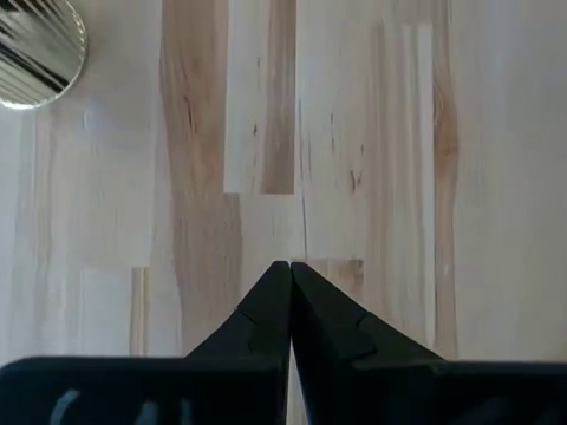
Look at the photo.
depth reading for the surface at (17, 113): 0.24 m.
measured depth of the cup at pixel (4, 53): 0.19 m.
the surface at (137, 314) to the cup at pixel (4, 53) straight line: 0.16 m.
camera proximity the surface at (184, 181) vs the surface at (274, 299): The surface at (274, 299).
the surface at (274, 299) / the surface at (17, 113) distance: 0.25 m.
the surface at (99, 303) depth value: 0.23 m.
the surface at (137, 314) camera depth: 0.23 m.
